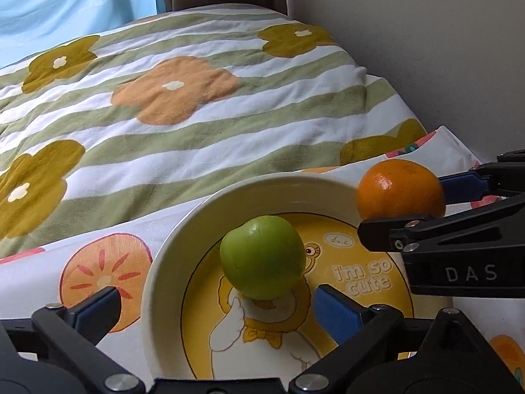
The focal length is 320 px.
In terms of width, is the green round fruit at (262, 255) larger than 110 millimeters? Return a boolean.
false

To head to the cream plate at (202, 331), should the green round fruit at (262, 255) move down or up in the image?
down

